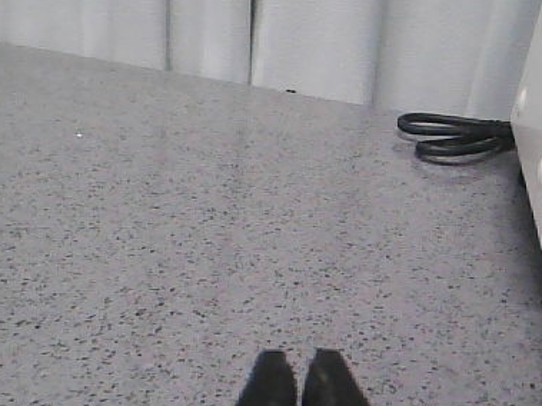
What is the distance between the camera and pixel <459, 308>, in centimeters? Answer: About 32.2 cm.
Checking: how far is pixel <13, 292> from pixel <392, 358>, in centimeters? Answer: About 16.2 cm.
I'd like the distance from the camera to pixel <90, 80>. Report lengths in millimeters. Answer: About 591 mm.
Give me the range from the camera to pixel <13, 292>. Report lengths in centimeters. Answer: About 30.6 cm.
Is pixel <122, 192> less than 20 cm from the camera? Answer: No.
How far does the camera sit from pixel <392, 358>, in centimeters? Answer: About 28.4 cm.
